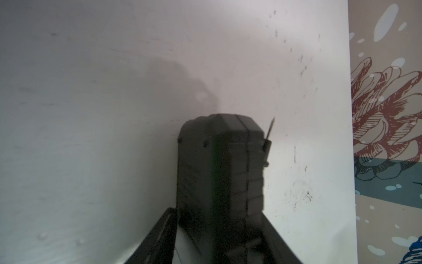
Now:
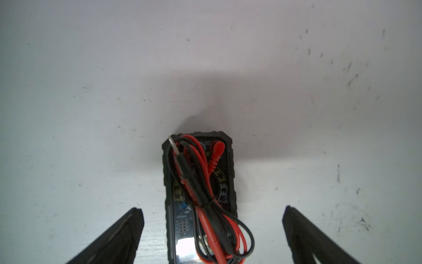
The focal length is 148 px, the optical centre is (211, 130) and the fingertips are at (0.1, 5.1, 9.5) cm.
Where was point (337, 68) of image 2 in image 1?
[294, 57]
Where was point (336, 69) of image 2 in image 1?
[293, 58]
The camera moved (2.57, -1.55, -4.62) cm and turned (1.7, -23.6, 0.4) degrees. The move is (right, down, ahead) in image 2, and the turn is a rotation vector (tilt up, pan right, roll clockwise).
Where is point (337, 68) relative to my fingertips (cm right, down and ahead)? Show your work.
Match in image 1: (294, 57)
Lens distortion: small
Without the rotation = (294, 57) rotated by (-1.7, 23.6, -0.4) degrees = (402, 31)
Shift in x = 402 - 337 = 65 px
Pixels from centre = 402 - 211 = 191 px
Depth = (focal length * move right - pixels from centre * move ahead) / shift = (148 * 2.57 - 191 * (-4.62)) / 65 = (380.36 - (-882.42)) / 65 = 1262.78 / 65 = 19.4 cm
Right of the camera ≈ 16.5 cm
Down from the camera ≈ -7.6 cm
From the fingertips = (right, down, depth) - fingertips = (16.5, -7.6, 19.4) - (0.1, 5.1, 9.5) = (16.4, -12.7, 9.9) cm
Between the fingers? no
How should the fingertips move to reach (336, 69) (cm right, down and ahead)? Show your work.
Match in image 1: (293, 58)
Lens distortion: small
Without the rotation = (293, 58) rotated by (-1.7, 23.6, -0.4) degrees = (401, 33)
Shift in x = 401 - 336 = 65 px
Pixels from centre = 401 - 211 = 190 px
Depth = (focal length * move right - pixels from centre * move ahead) / shift = (148 * 2.57 - 190 * (-4.62)) / 65 = (380.36 - (-877.8)) / 65 = 1258.16 / 65 = 19.4 cm
Right of the camera ≈ 16.4 cm
Down from the camera ≈ -7.4 cm
From the fingertips = (right, down, depth) - fingertips = (16.4, -7.4, 19.4) - (0.1, 5.1, 9.5) = (16.3, -12.5, 9.9) cm
Between the fingers? no
